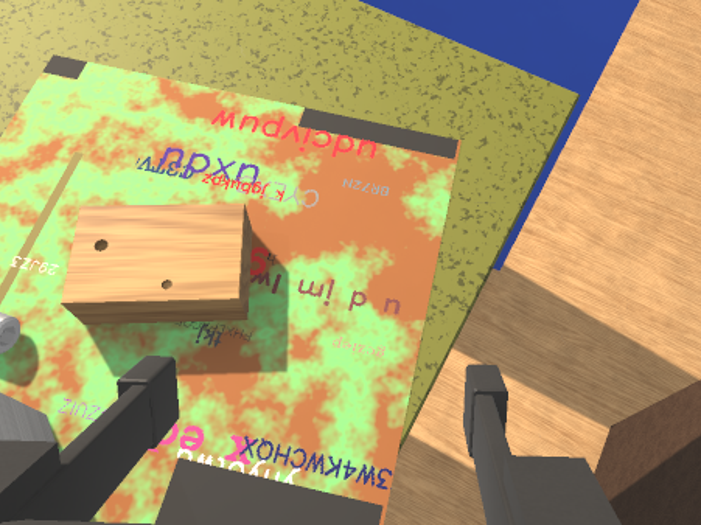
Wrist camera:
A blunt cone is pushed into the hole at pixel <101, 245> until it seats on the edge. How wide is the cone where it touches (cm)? 0.9 cm
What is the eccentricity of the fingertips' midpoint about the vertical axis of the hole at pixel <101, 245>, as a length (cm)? 21.0 cm
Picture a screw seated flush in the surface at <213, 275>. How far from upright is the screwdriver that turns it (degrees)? 0 degrees
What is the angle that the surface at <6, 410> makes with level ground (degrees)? 90 degrees
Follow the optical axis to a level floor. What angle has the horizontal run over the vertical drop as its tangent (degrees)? 27 degrees
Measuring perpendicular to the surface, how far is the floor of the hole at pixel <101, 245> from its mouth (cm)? 0.6 cm
